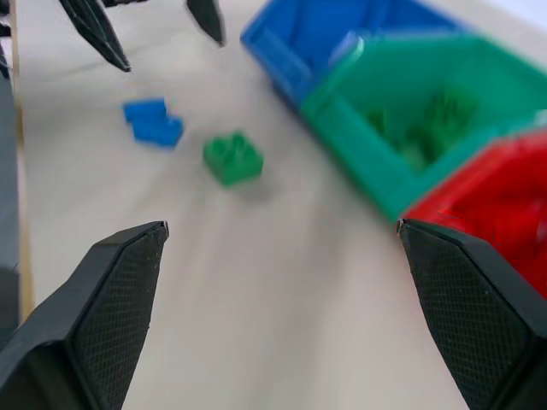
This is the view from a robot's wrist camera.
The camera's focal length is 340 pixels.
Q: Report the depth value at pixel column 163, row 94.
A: 29.2 cm.
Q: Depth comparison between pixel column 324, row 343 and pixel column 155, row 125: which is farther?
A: Pixel column 155, row 125.
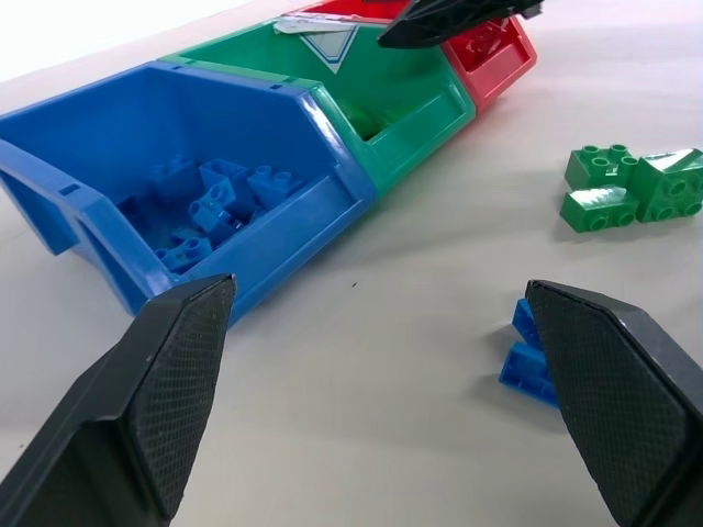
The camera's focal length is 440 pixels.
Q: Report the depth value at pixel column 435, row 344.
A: 19.0 cm.
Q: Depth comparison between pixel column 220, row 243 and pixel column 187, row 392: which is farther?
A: Pixel column 220, row 243.
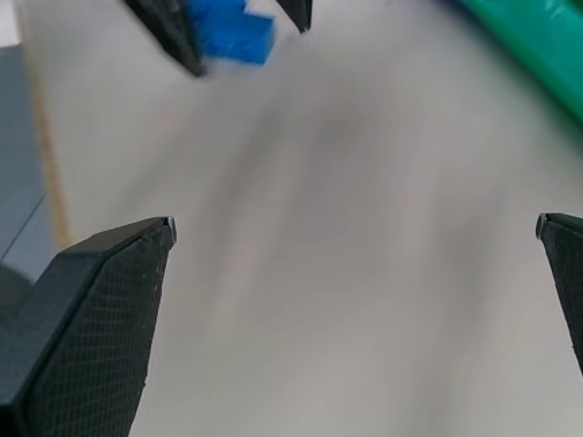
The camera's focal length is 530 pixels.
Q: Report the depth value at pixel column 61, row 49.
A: 25.3 cm.
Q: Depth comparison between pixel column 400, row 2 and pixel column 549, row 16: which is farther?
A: Pixel column 400, row 2.
